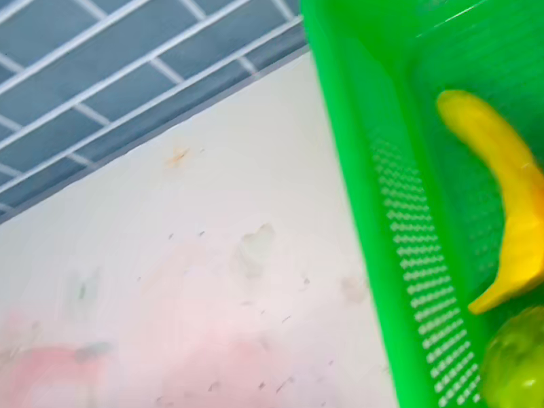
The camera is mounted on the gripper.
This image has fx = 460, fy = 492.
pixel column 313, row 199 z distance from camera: 15.7 in
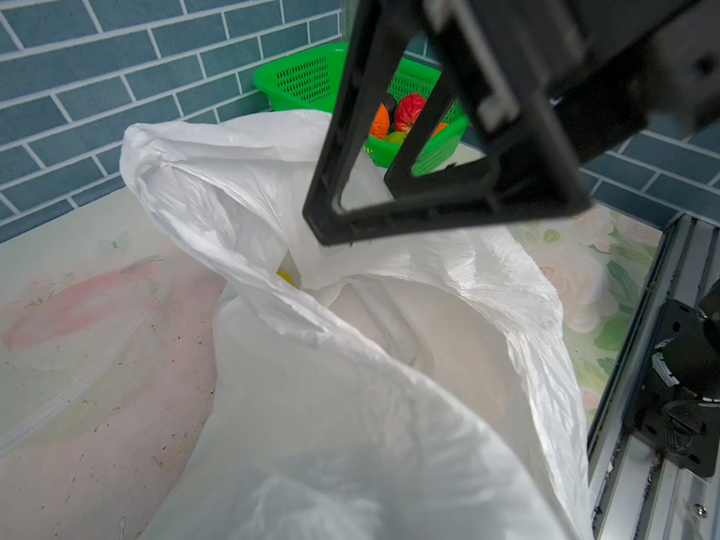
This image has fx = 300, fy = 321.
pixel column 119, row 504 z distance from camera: 9.6 in
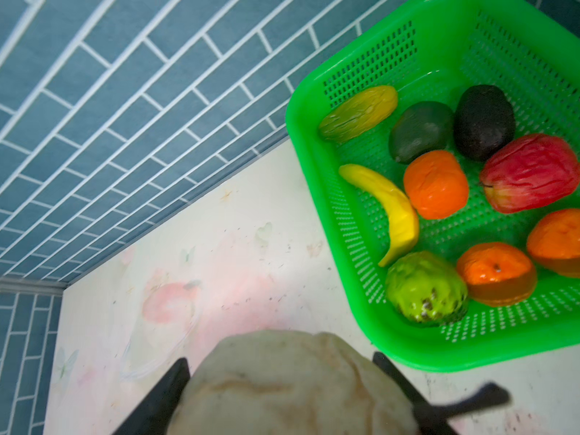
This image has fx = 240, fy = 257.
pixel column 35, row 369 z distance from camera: 24.4 in
